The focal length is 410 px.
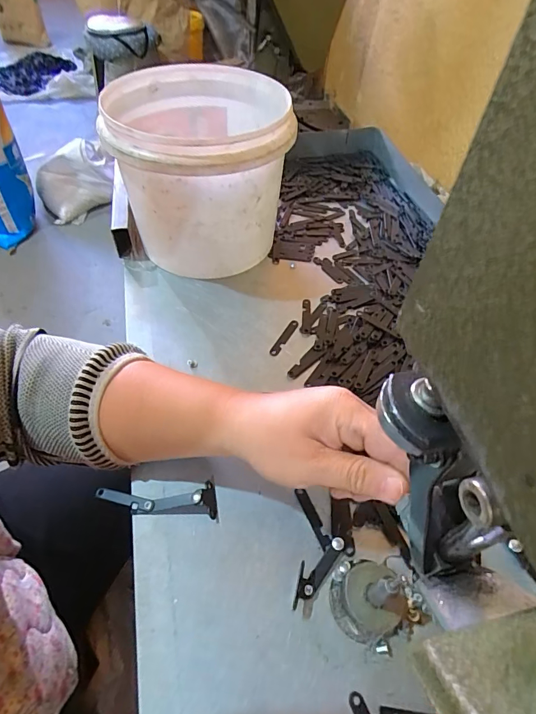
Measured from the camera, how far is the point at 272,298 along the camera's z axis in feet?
1.475

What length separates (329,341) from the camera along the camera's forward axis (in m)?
0.404

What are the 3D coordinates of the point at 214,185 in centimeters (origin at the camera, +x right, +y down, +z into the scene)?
(-4.8, -15.5, 36.9)

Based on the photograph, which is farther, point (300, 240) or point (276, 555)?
point (300, 240)

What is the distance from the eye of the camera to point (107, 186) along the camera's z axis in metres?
1.827

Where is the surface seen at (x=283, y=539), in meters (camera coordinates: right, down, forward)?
(0.011, 0.132, 0.291)

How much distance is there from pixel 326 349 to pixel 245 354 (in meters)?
0.078

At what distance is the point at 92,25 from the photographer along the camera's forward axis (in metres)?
1.968

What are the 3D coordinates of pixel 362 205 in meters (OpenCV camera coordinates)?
(0.130, -0.209, 0.567)

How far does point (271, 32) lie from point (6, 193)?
4.623 feet

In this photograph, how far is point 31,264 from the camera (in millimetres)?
1689

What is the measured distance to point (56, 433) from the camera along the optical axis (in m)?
0.290

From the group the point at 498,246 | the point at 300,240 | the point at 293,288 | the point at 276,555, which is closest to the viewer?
the point at 498,246

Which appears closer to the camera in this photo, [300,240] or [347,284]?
[347,284]

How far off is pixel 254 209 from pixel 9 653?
0.417 metres

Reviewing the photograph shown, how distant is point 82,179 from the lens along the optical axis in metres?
1.835

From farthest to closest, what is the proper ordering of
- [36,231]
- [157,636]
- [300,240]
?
[36,231]
[300,240]
[157,636]

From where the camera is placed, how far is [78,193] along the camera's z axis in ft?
6.100

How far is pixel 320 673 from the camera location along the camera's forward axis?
0.806 feet

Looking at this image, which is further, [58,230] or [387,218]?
[58,230]

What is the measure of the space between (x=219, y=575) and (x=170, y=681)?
0.063m

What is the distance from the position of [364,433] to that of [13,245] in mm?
1892

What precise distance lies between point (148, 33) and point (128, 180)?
7.339 feet
